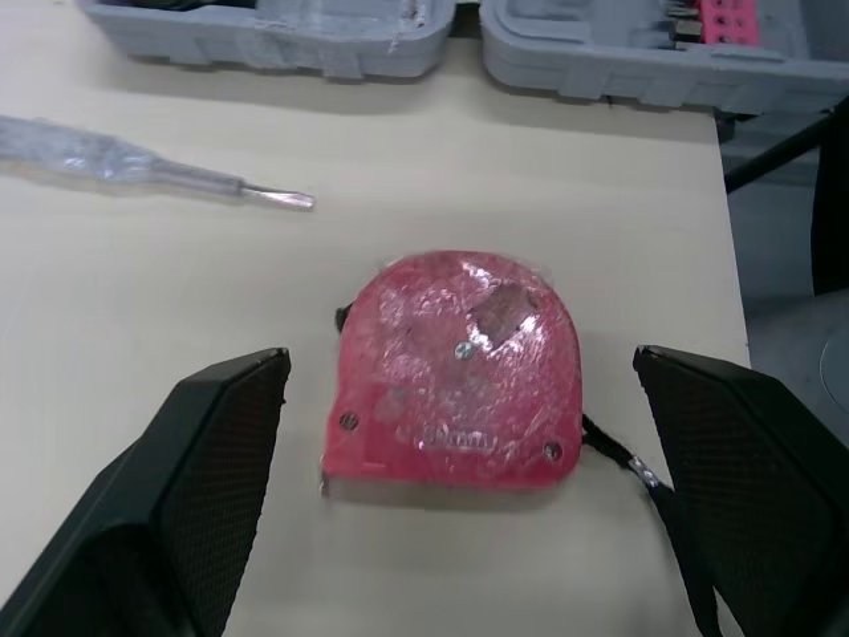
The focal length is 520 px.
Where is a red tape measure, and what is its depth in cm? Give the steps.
Pixel: (457, 372)
Endpoints: (337, 374), (579, 367)
Apparent size = sqrt((579 - 337)**2 + (374 - 367)**2) = 242 px
Physical size ~ 5.8 cm
Depth = focal length * physical size / apparent size = 520 * 5.8 / 242 = 12.5 cm
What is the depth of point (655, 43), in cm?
16.2
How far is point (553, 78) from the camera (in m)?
0.16
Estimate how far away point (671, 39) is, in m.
0.16
